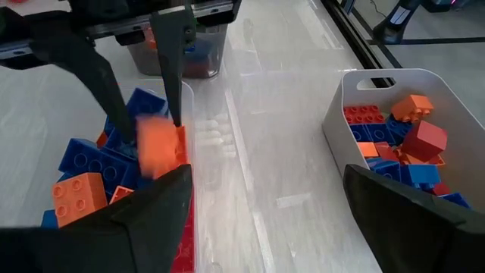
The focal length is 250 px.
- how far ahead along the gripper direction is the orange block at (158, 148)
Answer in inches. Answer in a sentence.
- The along-axis distance from the fingertips to the orange block at (158, 148) works out to 2.5 in.
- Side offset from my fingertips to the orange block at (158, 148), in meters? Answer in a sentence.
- To line the gripper up with the orange block at (158, 148), it needs to move 0.071 m to the left.
